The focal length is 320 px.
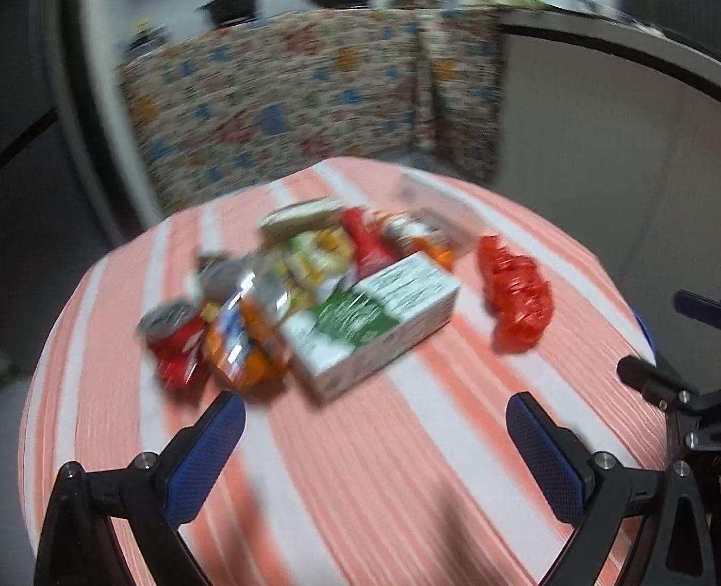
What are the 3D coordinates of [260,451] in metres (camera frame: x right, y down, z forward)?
(-0.058, 0.091, 0.160)

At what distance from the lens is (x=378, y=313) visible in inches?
7.20

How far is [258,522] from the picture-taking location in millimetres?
129

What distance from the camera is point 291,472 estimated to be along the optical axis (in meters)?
0.15

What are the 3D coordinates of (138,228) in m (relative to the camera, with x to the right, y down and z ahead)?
(-0.610, -0.175, 0.702)

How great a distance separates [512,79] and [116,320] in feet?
3.10

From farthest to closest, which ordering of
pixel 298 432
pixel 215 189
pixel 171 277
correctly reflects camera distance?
1. pixel 215 189
2. pixel 171 277
3. pixel 298 432

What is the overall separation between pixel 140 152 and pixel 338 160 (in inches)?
23.99

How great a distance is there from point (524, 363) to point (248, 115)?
86.5 cm

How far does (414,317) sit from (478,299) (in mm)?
75

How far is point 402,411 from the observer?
0.17 meters

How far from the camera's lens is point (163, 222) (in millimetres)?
387

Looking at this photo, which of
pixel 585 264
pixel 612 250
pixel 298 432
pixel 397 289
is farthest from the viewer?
pixel 612 250

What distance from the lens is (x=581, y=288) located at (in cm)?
22.3

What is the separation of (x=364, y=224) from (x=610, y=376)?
9.46 inches

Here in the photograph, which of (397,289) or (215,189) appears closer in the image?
(397,289)

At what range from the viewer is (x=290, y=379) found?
19.4 centimetres

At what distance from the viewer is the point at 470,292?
0.24 metres

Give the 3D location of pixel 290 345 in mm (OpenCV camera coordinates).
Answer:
(-39, 30, 173)

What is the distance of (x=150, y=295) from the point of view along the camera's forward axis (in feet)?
0.89

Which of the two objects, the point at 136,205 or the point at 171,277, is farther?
the point at 136,205

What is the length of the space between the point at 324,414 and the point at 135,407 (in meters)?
0.15
